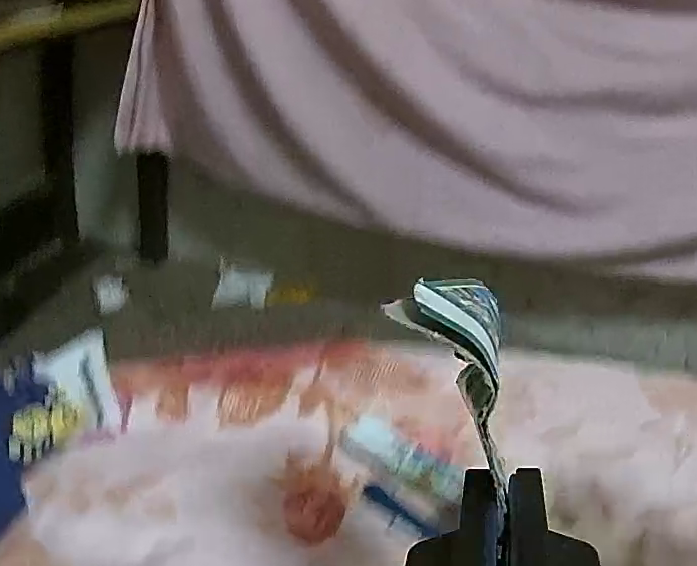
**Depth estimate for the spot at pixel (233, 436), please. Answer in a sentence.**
Looking through the camera, the spot at pixel (233, 436) is about 9.8 inches away.

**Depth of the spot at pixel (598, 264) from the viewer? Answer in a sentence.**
The depth of the spot at pixel (598, 264) is 38.0 inches.

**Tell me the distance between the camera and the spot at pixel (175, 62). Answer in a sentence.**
From where the picture was taken, the spot at pixel (175, 62) is about 39.6 inches away.

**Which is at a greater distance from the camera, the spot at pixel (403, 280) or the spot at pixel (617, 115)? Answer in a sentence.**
Of the spot at pixel (403, 280) and the spot at pixel (617, 115), the more distant from the viewpoint is the spot at pixel (403, 280).

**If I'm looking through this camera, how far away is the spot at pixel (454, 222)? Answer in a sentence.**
From the look of it, the spot at pixel (454, 222) is 39.4 inches from the camera.

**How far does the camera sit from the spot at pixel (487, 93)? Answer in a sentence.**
The distance from the camera to the spot at pixel (487, 93) comes out to 36.2 inches.

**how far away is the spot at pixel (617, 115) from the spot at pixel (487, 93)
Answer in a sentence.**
A straight line from the spot at pixel (487, 93) to the spot at pixel (617, 115) would be 8.3 inches long.

